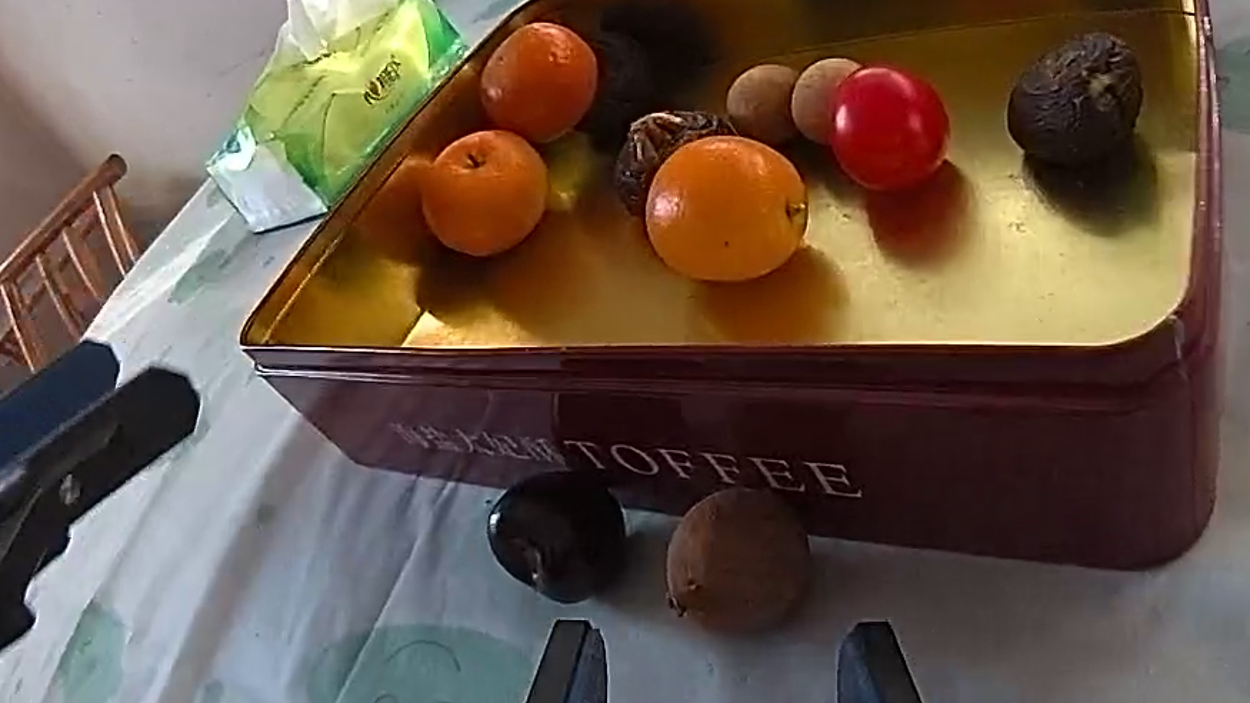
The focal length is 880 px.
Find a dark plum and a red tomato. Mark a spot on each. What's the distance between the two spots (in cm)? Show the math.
Dark plum: at (560, 535), depth: about 16.7 cm
Red tomato: at (889, 127), depth: about 19.6 cm
Gap in the image plane: about 11.5 cm
Depth gap = 19.6 - 16.7 = 2.9 cm
Straight-line distance = sqrt(gap in the image plane^2 + depth gap^2) = sqrt(11.5^2 + 2.9^2) = 11.9 cm
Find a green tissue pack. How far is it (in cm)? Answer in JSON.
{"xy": [343, 96], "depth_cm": 38.7}
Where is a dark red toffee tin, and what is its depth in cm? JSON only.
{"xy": [1007, 453], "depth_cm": 11.7}
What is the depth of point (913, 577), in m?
0.146
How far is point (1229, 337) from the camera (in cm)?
14.4
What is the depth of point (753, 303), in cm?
21.0
